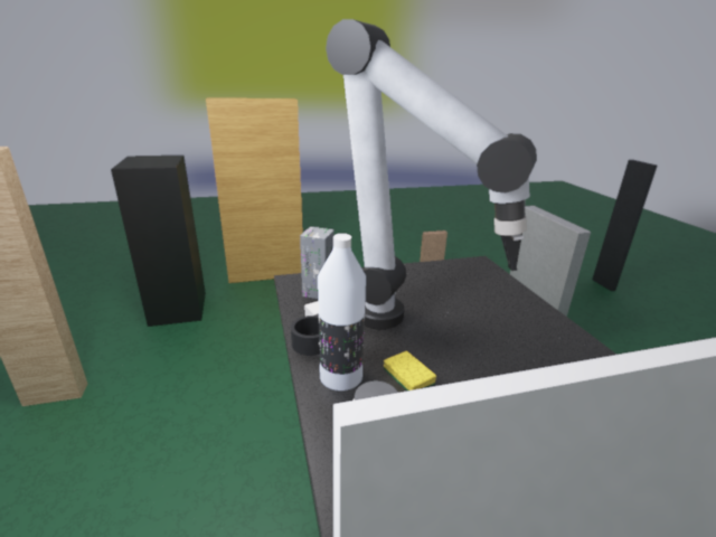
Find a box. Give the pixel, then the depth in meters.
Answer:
[314, 257], 1.094 meters

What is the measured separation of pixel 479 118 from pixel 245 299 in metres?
2.343

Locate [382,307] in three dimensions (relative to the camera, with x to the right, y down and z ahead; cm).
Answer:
(6.0, 9.6, 101.7)

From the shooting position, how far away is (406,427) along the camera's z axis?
0.937 ft

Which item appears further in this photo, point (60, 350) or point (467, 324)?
point (60, 350)

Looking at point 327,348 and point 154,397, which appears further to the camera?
point 154,397

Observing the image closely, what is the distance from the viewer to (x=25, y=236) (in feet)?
5.240

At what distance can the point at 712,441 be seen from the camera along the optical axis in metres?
0.411

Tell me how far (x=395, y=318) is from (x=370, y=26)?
0.638 metres

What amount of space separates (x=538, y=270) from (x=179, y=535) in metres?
2.104

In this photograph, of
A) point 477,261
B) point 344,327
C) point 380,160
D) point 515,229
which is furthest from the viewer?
point 477,261

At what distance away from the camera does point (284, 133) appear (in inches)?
105.87

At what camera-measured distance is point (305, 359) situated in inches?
35.61

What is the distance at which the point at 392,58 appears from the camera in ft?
2.590

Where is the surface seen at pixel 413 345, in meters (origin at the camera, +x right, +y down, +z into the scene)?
(0.130, 0.180, 0.963)

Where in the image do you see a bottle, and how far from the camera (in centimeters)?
(341, 317), 74.6 centimeters

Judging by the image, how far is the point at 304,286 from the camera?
1143 mm

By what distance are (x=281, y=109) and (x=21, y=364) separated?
1.931 m

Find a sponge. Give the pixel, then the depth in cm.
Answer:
[408,371], 83.8 cm

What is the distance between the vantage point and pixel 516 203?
78.8cm
